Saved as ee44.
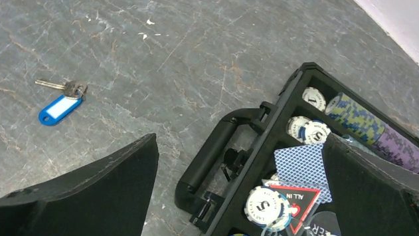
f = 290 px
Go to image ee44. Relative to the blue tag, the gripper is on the right.
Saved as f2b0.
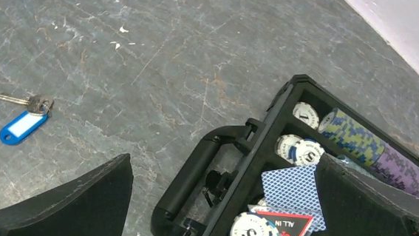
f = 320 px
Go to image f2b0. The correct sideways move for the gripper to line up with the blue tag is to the left.
